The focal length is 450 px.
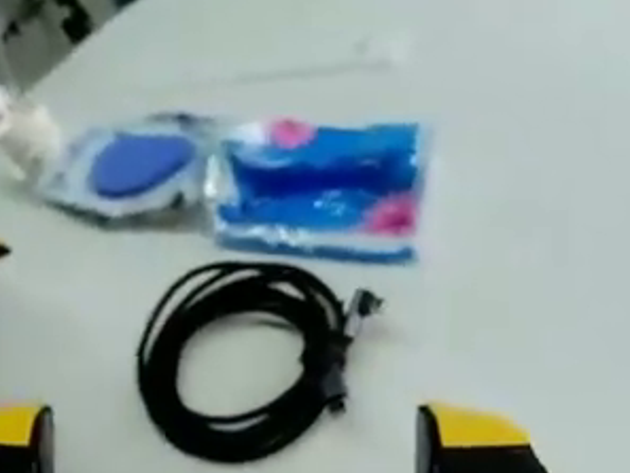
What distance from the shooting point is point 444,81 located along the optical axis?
0.325 metres

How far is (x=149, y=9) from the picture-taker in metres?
0.811

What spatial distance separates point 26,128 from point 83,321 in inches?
8.88

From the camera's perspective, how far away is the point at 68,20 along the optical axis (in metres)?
3.577

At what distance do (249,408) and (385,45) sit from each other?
33.2cm

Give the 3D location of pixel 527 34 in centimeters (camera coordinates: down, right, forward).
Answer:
(-16.9, 19.5, 33.7)

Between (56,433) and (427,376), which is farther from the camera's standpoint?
(56,433)

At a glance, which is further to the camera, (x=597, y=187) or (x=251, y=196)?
(x=251, y=196)

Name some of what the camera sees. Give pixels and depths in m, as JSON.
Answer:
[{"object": "blue packets", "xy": [323, 187], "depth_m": 0.265}]

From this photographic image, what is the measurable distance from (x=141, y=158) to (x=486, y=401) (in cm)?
31.9

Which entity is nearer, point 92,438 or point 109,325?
point 92,438

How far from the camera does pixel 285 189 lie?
27.3 cm

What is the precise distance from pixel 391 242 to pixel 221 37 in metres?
0.424

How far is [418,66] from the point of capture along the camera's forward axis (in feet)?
1.138

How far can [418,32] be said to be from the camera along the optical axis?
1.274 feet

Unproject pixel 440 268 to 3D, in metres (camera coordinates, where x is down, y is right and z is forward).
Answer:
(0.016, 0.064, 0.223)

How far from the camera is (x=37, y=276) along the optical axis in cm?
31.2

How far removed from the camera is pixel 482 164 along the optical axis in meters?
0.259
